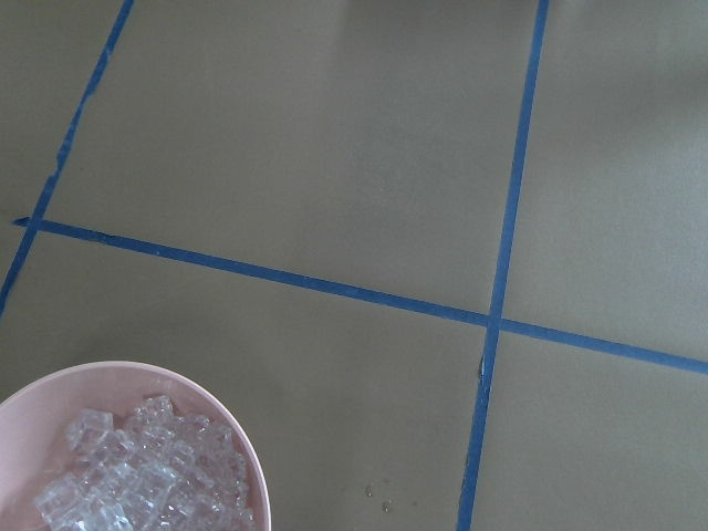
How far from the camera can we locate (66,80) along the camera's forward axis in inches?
19.02

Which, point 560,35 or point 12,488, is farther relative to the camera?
point 560,35

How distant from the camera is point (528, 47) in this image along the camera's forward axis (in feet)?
1.639

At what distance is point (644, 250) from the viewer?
44.4 cm

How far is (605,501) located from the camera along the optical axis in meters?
0.389

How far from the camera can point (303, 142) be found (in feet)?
1.537

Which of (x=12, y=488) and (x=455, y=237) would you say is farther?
(x=455, y=237)

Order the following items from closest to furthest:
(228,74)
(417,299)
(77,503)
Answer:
(77,503)
(417,299)
(228,74)

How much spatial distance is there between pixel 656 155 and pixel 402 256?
25.6cm

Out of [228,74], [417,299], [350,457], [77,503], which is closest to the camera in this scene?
[77,503]

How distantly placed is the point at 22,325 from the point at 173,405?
160 millimetres

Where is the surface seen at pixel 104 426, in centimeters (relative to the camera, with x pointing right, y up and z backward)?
(-18.0, -11.7, -36.7)

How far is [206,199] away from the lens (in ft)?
1.484

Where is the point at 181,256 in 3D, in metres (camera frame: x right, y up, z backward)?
(-0.148, 0.007, -0.438)

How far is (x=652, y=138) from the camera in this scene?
47.4 cm

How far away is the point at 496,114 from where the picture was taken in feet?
1.571

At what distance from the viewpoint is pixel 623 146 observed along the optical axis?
18.56 inches

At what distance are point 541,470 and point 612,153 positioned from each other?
0.287 m

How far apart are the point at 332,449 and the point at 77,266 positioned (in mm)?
263

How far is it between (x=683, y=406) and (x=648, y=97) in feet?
0.931

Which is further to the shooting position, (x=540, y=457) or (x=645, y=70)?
(x=645, y=70)

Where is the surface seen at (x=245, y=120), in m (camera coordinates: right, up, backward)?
(-0.102, 0.133, -0.474)

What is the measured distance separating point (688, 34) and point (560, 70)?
0.141 m
